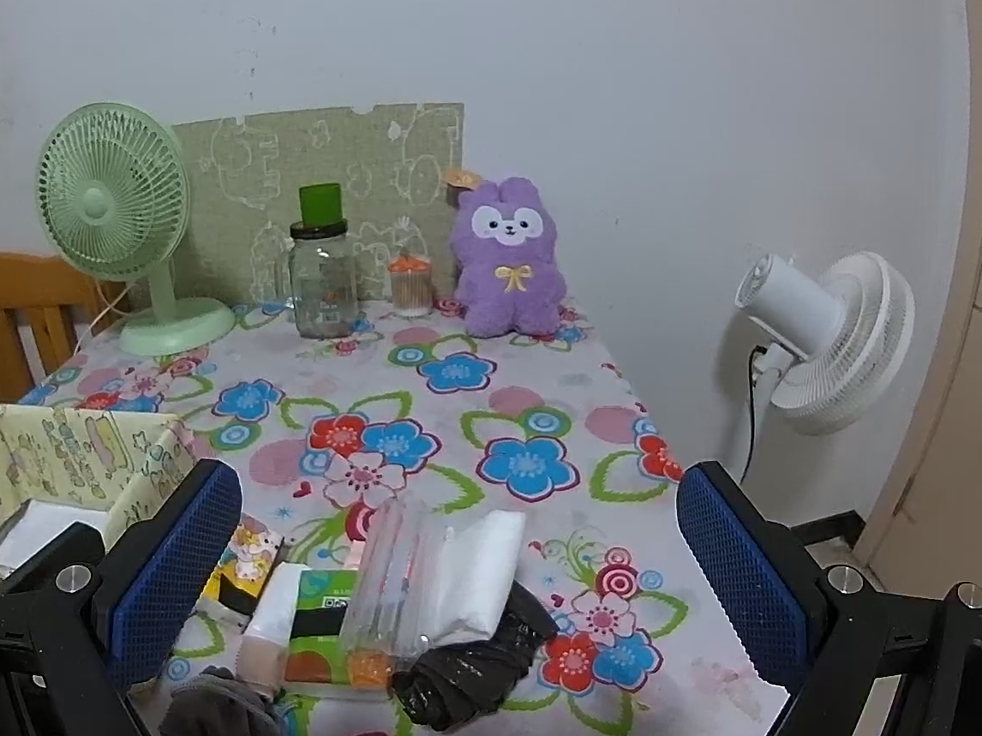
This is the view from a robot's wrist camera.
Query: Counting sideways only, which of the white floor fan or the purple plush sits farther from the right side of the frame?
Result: The purple plush.
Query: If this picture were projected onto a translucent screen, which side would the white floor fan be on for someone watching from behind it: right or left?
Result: Left.
